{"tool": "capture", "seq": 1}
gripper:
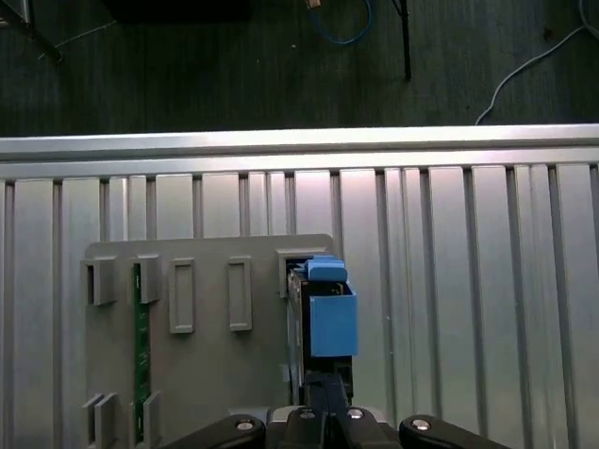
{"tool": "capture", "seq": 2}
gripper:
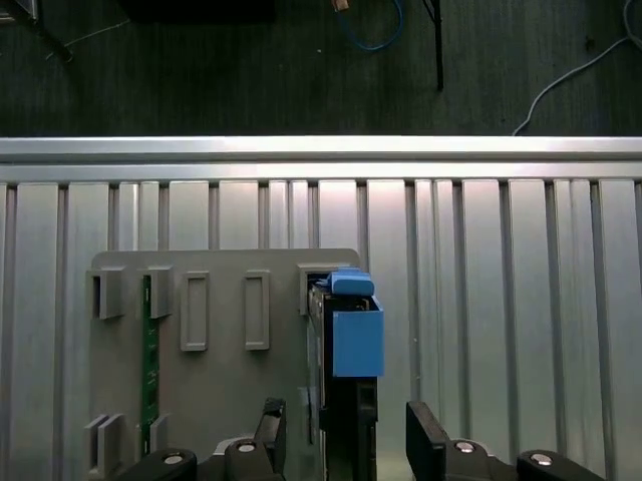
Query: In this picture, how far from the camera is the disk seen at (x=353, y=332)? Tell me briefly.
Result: The disk seen at (x=353, y=332) sits about 6.2 inches away.
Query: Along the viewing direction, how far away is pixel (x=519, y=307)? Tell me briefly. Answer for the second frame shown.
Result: The camera is 12.8 inches from pixel (x=519, y=307).
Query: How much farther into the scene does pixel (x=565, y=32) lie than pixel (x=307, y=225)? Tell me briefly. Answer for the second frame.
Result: Roughly 35.3 inches.
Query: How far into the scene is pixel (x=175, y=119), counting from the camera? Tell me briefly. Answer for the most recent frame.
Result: About 43.9 inches from the camera.
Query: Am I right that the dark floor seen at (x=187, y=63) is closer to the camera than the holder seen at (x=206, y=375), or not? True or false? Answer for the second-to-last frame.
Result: false
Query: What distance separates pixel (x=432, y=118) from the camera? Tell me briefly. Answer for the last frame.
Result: It's roughly 45.7 inches from the lens.
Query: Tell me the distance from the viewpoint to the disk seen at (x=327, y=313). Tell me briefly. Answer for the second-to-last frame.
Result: I'd say 6.3 inches.
